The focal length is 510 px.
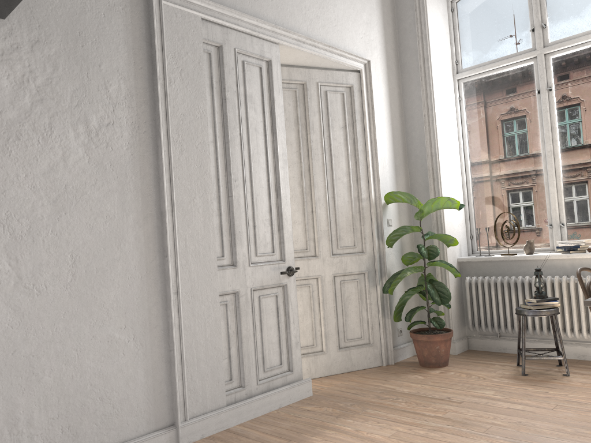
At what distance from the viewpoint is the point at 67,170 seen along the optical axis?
2.80 meters

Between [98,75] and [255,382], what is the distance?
7.49 feet

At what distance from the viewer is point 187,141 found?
340 centimetres

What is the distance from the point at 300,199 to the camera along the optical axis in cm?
461

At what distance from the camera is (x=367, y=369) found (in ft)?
15.5

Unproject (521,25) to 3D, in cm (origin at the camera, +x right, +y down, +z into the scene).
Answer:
(223, -198, 506)

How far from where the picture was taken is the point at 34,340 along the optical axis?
8.58 feet

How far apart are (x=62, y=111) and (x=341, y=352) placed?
121 inches

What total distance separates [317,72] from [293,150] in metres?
0.77

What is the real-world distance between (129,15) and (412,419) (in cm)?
313

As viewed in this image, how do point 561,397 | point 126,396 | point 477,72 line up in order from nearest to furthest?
1. point 126,396
2. point 561,397
3. point 477,72

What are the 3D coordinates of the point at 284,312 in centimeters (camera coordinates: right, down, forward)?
(-9, 68, 397)

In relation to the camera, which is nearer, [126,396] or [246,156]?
[126,396]

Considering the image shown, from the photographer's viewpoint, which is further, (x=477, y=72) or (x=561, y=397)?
(x=477, y=72)

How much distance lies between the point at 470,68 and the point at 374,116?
52.9 inches

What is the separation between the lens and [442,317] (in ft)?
16.8

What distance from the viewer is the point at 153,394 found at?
10.1 feet

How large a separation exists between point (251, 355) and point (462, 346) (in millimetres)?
2485

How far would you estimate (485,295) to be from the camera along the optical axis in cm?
493

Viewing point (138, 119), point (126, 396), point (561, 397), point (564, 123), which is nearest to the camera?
point (126, 396)

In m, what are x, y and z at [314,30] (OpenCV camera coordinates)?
(0.17, -1.70, 4.45)

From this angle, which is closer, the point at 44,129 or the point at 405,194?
the point at 44,129

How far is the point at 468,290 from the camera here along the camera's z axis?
5058mm
